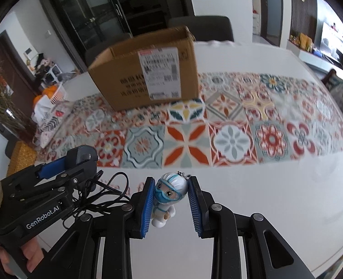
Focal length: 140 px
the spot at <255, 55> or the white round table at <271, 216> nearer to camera the white round table at <271, 216>
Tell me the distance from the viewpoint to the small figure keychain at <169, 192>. 4.0 in
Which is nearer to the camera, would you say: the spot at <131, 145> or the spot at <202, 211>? the spot at <202, 211>
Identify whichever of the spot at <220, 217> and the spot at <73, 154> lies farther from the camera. the spot at <73, 154>
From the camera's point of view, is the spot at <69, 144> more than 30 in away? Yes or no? no
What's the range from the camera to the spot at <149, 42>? 12.7 in
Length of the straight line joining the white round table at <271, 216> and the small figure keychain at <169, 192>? 7.9 in
